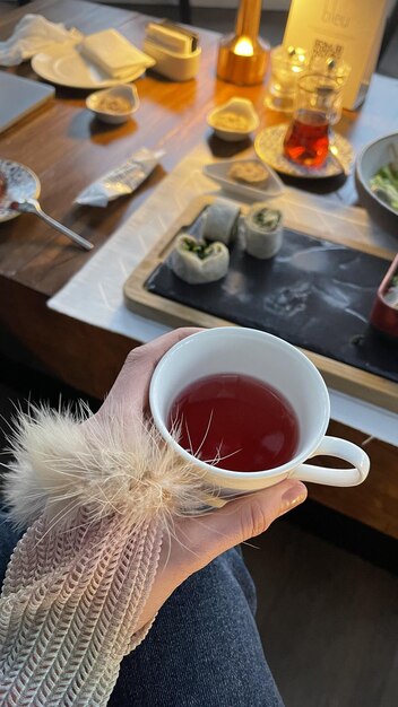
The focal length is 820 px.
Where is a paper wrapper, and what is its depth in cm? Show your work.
Position in the image: (120, 179)
Edges: (75, 202), (163, 151)
Apparent size = sqrt((163 - 75)^2 + (202 - 151)^2) = 102 px
True size ≈ 12.6 cm
Distance = focal length * true size / apparent size = 820 * 12.6 / 102 = 101.3 cm
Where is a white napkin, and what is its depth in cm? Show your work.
Position in the image: (114, 53)
Edges: (83, 41), (152, 66)
Apparent size = sqrt((152 - 83)^2 + (66 - 41)^2) = 73 px
True size ≈ 10.9 cm
Distance = focal length * true size / apparent size = 820 * 10.9 / 73 = 122.4 cm
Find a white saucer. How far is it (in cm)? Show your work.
Position in the image: (75, 69)
Edges: (32, 60), (133, 80)
Apparent size = sqrt((133 - 32)^2 + (80 - 60)^2) = 103 px
True size ≈ 15.4 cm
Distance = focal length * true size / apparent size = 820 * 15.4 / 103 = 122.6 cm
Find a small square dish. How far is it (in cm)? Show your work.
Position in the image: (245, 177)
Edges: (204, 167), (283, 186)
Apparent size = sqrt((283 - 204)^2 + (186 - 167)^2) = 81 px
True size ≈ 10.1 cm
Distance = focal length * true size / apparent size = 820 * 10.1 / 81 = 102.2 cm
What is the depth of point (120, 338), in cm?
88.7
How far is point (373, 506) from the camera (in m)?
0.94
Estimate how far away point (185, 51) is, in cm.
120.6
